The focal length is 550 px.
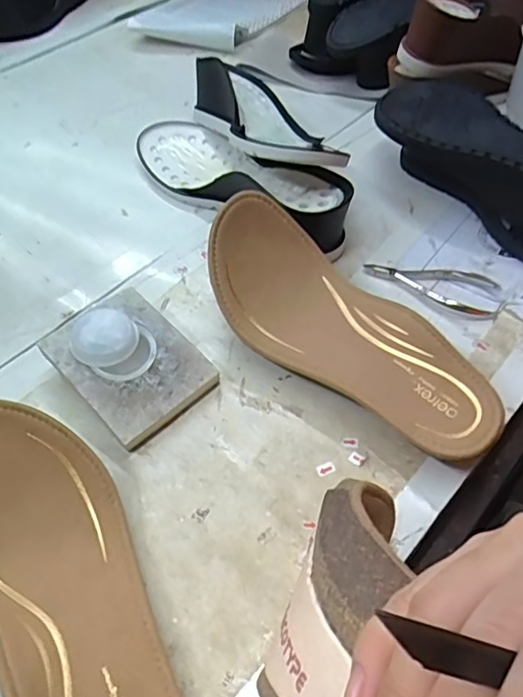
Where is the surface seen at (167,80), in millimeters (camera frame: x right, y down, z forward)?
(-108, -310, 640)

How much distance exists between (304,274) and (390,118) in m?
0.18

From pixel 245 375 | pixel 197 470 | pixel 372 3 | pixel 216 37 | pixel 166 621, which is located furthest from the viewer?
pixel 216 37

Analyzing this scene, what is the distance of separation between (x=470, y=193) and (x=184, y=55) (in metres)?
0.42

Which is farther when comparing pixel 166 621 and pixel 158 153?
pixel 158 153

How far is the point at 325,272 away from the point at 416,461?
5.82 inches

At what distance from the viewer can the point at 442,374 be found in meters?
0.34

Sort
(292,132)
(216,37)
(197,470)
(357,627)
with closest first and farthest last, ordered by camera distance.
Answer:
(357,627), (197,470), (292,132), (216,37)

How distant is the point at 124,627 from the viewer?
274 mm

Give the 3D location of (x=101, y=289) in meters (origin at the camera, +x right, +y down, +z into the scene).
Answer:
(-0.131, -0.049, 0.452)

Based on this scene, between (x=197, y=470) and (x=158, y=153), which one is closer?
(x=197, y=470)

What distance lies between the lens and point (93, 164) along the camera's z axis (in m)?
0.56

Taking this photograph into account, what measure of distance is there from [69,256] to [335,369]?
26.3 centimetres

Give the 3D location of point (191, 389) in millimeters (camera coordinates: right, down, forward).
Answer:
(-46, 27, 367)

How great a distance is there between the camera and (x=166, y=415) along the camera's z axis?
14.10 inches

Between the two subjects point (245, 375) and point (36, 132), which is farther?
point (36, 132)

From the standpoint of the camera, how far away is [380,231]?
0.48 meters

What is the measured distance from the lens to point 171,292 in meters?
0.44

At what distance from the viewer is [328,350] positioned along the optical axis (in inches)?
14.39

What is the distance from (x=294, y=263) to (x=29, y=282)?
0.727 ft

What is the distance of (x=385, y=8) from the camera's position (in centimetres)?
59.2

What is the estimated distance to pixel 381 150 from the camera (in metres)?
0.54

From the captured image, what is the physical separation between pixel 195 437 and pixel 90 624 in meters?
0.12
